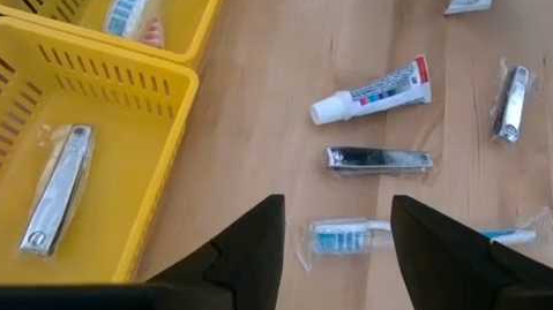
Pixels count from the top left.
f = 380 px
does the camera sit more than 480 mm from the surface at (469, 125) Nope.
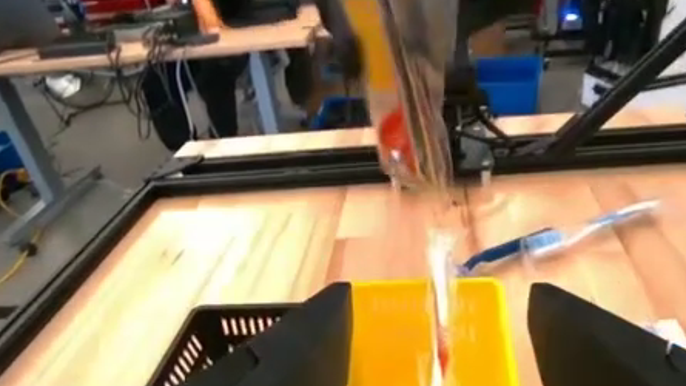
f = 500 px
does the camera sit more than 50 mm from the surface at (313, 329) Yep.
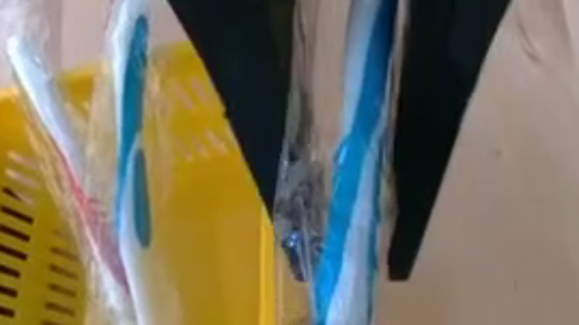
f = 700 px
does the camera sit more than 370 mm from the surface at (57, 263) Nope.
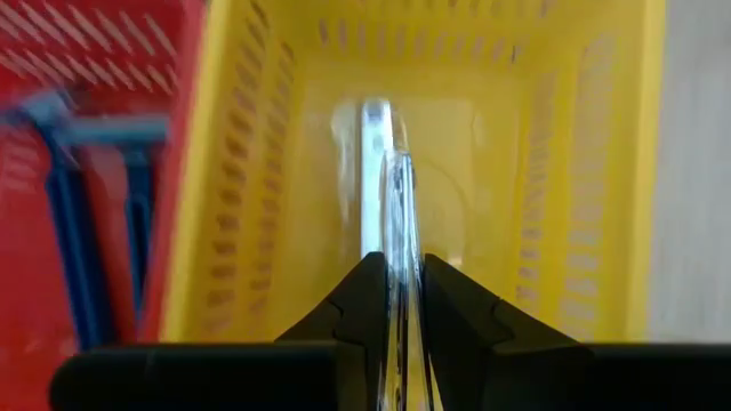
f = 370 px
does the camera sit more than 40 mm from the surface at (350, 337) Yep.
